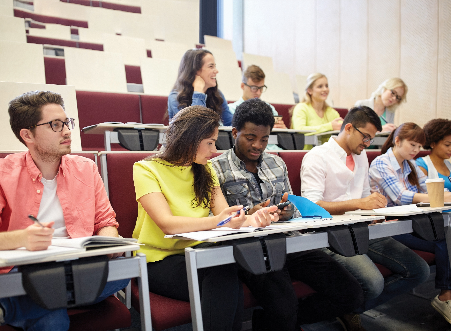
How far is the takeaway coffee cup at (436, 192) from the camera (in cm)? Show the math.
Opposite edges: (434, 178), (434, 207)
Actual size ≈ 9.9 cm
Size in pixels = 207 - 178 = 29 px
Focal length ≈ 350 px
Distance from the camera = focal length * actual size / size in pixels = 350 * 9.9 / 29 = 119.5 cm
